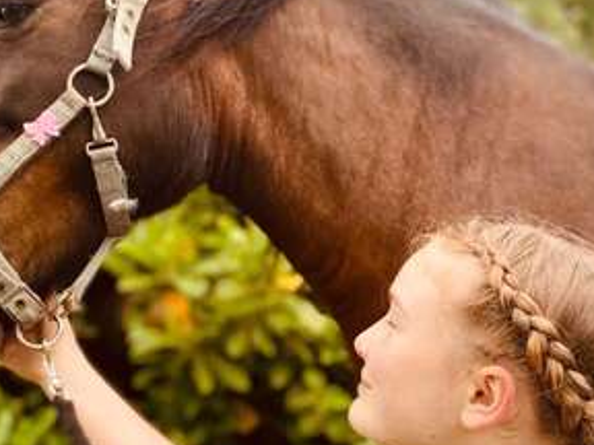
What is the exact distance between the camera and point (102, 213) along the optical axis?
72.4 inches

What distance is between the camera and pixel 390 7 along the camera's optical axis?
6.55 ft

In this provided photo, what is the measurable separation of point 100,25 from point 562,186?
31.2 inches

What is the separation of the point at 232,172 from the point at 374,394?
0.75m

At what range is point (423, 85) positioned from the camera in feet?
6.46

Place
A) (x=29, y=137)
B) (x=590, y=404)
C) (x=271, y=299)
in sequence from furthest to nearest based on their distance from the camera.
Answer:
(x=271, y=299) > (x=29, y=137) > (x=590, y=404)

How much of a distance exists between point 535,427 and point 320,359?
1.75 m

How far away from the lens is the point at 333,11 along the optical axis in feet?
6.43

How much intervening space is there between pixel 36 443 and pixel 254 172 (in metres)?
1.14

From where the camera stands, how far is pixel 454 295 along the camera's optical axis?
4.16 feet

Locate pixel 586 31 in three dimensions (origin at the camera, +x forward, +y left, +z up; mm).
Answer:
(8650, -2133, 1405)

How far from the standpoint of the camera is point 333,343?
2.93 meters

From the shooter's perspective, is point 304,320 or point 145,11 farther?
point 304,320

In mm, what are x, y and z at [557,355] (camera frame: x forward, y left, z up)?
(1209, -270, -138)

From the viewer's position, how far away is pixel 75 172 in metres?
1.81

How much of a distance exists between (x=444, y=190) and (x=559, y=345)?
2.44 ft

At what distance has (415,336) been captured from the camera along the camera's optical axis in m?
1.28

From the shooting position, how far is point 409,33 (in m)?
1.99

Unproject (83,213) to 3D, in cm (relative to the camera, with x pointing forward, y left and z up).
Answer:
(184, 34, 1)

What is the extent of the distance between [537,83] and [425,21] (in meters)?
0.22

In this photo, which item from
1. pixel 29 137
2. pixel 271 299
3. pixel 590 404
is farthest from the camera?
pixel 271 299

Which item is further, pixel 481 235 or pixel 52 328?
pixel 52 328

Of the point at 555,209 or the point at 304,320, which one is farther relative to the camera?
the point at 304,320
